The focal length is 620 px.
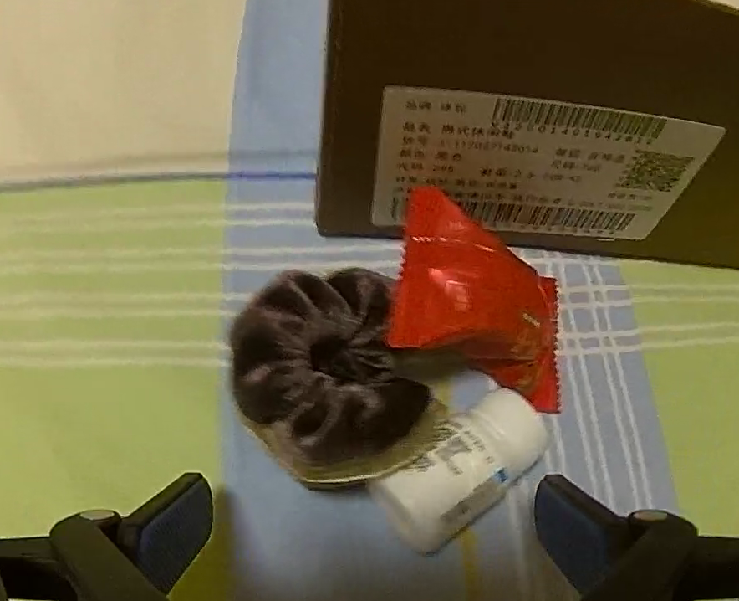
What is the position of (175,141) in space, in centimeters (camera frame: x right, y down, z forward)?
(-7.5, -6.2, 22.9)

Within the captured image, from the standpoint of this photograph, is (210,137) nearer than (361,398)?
No

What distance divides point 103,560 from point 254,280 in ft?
0.43

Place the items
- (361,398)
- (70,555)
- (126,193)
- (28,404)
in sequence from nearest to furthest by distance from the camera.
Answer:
(70,555)
(361,398)
(28,404)
(126,193)

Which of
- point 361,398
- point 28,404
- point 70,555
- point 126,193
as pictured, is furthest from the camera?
point 126,193

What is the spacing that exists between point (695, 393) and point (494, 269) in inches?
3.88

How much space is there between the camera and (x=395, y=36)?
5.33 inches

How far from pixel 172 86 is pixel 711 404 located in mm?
246

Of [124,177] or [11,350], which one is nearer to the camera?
[11,350]

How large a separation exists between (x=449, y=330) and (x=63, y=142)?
0.17 metres

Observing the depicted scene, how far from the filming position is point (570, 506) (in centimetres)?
11.9

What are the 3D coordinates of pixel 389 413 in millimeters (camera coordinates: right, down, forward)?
(5, 28, 155)

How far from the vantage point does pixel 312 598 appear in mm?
161

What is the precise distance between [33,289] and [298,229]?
9.6 centimetres

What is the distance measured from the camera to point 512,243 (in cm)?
21.8

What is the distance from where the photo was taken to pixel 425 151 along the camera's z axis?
0.17m

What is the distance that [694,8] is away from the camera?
0.12 meters

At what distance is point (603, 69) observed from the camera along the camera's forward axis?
0.14 m

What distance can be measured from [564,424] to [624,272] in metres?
0.07

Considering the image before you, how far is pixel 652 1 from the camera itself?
12.0 cm

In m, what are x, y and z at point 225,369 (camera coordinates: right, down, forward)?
(-0.045, 0.021, 0.191)

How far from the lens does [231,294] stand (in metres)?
0.20

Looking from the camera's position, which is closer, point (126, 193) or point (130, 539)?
point (130, 539)
